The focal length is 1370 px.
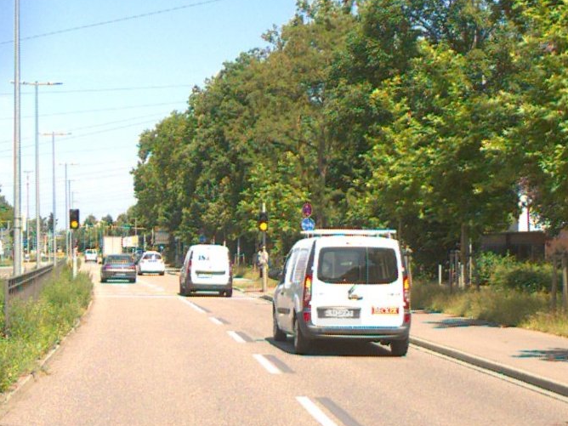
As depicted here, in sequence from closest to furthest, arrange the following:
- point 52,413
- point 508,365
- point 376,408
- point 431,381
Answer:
point 52,413 < point 376,408 < point 431,381 < point 508,365

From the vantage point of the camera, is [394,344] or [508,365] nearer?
[508,365]

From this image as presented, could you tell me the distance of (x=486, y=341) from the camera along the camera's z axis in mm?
22587

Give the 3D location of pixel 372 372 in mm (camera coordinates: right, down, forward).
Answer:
(1157, 1997, 18139)

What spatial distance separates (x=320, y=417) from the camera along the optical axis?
511 inches

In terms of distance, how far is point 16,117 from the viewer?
31082 millimetres

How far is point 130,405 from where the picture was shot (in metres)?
13.8

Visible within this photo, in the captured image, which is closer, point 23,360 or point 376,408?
point 376,408

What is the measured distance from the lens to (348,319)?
67.6ft

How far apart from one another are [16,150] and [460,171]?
35.6ft

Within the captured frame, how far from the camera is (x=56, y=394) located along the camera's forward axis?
14.5 meters

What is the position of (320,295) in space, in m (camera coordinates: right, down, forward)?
(0.52, 1.16, 20.40)

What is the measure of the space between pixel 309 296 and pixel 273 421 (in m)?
7.86

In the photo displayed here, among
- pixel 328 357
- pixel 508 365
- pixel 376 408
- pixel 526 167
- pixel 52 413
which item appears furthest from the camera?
pixel 526 167

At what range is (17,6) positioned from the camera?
31180 mm

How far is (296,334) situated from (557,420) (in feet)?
30.7

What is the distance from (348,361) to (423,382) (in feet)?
9.08

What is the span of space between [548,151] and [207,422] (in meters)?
14.4

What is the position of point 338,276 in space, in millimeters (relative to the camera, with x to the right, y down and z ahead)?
(822, 917, 20864)

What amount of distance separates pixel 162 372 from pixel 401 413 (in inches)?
181

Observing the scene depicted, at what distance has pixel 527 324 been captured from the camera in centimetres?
2609

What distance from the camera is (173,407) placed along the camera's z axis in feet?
44.5
